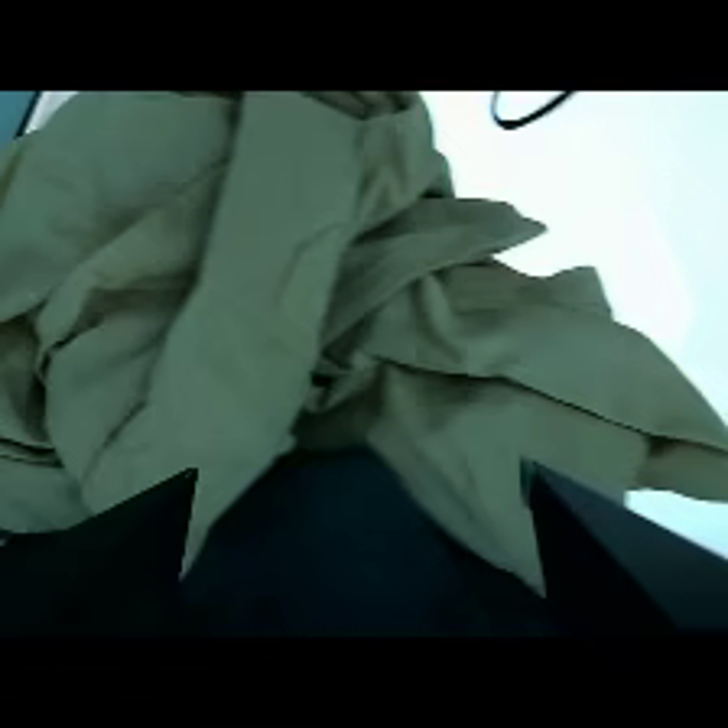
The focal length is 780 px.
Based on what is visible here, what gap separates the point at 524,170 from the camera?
0.347 metres

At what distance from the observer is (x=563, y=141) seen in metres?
0.344

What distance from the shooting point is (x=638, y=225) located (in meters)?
0.337

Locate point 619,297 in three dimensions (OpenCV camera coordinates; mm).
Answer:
(121, -34, 337)

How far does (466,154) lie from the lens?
0.354 meters

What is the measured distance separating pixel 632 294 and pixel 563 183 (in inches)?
2.24

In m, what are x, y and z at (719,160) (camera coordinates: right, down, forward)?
(0.161, -0.091, 0.330)

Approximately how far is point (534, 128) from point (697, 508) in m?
0.179

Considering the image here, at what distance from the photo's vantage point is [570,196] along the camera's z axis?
13.50 inches

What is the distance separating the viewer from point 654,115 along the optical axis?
33.6cm

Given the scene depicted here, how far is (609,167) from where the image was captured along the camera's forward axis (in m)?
0.340

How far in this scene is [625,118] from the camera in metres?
0.339

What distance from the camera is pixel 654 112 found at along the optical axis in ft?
1.103

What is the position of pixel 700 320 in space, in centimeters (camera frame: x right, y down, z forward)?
(15.3, -2.4, 33.0)
